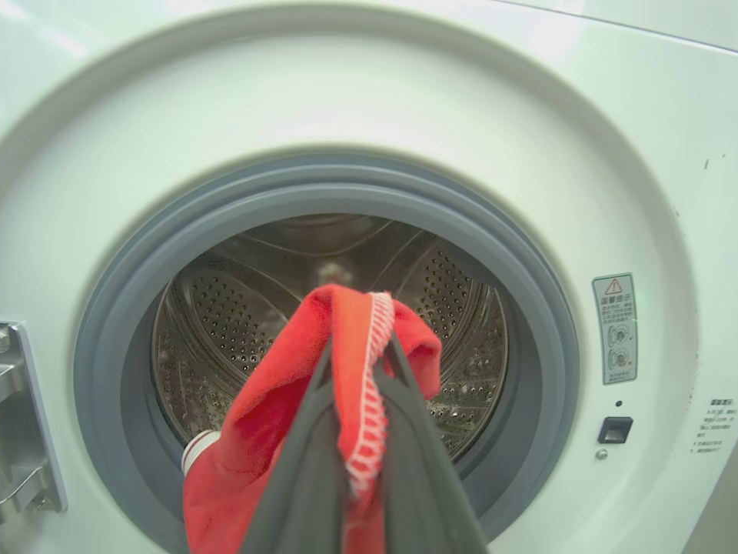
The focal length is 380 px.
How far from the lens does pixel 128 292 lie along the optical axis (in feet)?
0.697

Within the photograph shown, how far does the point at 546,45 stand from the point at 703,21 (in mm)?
80

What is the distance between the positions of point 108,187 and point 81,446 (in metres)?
0.177

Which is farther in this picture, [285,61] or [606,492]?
[606,492]

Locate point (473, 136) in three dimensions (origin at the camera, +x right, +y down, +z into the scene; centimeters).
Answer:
(5.7, -7.5, 20.4)

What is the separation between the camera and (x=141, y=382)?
274 millimetres

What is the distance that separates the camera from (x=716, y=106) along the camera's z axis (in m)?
0.194

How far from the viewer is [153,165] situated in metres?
0.193

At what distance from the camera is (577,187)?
21.7 cm

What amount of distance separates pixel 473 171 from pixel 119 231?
0.197m

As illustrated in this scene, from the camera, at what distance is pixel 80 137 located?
185 millimetres

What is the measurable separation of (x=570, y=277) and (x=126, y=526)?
0.363 meters

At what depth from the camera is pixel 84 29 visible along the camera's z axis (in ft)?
0.532

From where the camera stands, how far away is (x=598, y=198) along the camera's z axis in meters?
0.220

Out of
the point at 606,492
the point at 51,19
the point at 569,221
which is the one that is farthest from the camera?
the point at 606,492

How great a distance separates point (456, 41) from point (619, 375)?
0.243 m

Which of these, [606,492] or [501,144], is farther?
[606,492]

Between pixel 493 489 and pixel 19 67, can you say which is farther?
pixel 493 489

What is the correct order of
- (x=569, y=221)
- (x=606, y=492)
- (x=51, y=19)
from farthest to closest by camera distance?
(x=606, y=492), (x=569, y=221), (x=51, y=19)

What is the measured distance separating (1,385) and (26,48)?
0.185 m

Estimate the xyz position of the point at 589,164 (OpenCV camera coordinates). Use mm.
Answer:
(124, -63, 212)

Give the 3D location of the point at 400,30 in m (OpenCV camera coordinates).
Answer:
(0.016, -0.119, 0.183)

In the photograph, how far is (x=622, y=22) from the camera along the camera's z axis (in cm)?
17.8
